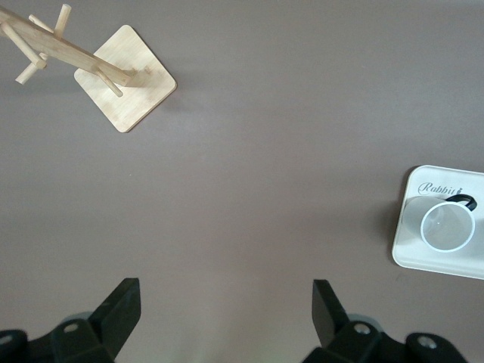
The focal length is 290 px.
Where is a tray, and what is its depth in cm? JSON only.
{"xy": [431, 181], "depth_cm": 59.9}
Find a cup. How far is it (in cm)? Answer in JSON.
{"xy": [444, 223], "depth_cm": 60.2}
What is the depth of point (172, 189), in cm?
63.7
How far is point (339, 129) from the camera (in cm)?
60.0
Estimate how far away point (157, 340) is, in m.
0.687
